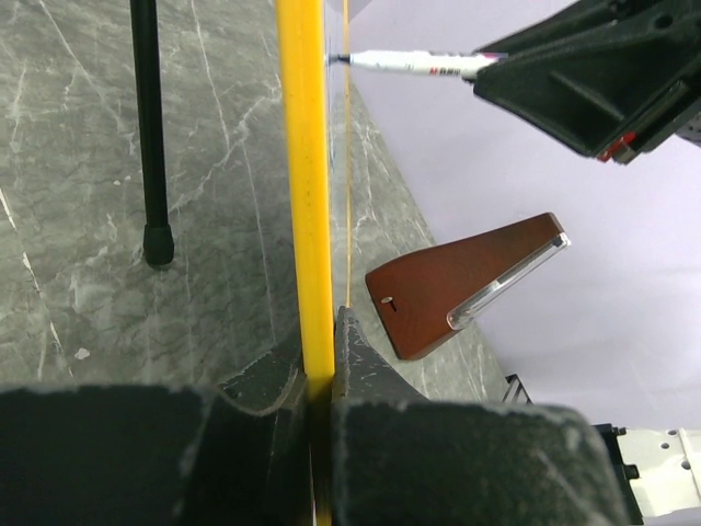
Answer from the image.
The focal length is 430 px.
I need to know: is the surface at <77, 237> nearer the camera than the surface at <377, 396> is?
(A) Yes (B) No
(B) No
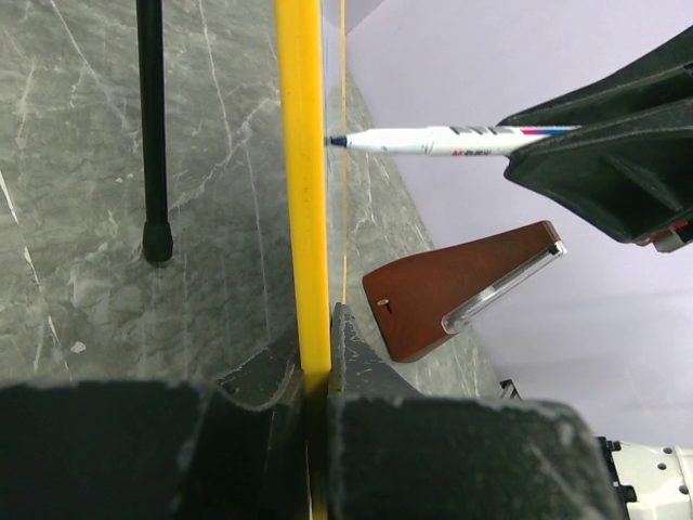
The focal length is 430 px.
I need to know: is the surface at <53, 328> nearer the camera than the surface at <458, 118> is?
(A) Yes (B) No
(A) Yes
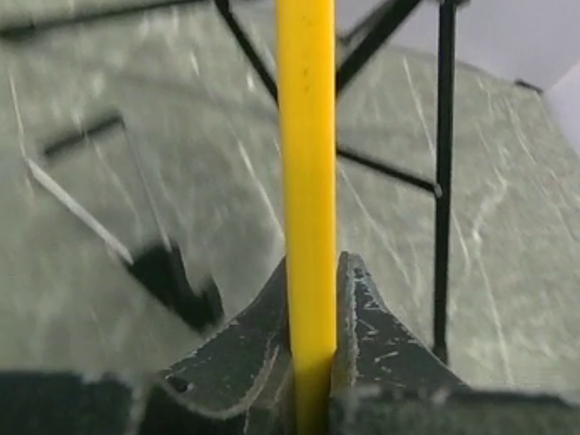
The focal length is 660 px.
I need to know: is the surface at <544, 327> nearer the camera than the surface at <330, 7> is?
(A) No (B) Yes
(A) No
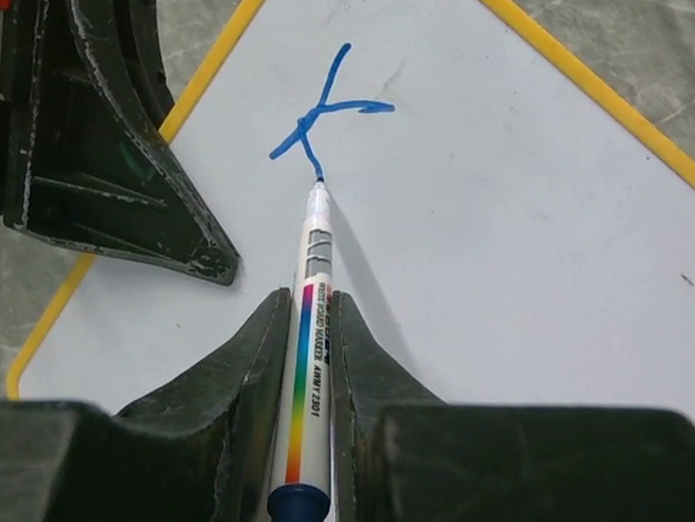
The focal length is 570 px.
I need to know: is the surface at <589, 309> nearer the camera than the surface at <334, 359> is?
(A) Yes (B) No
(B) No
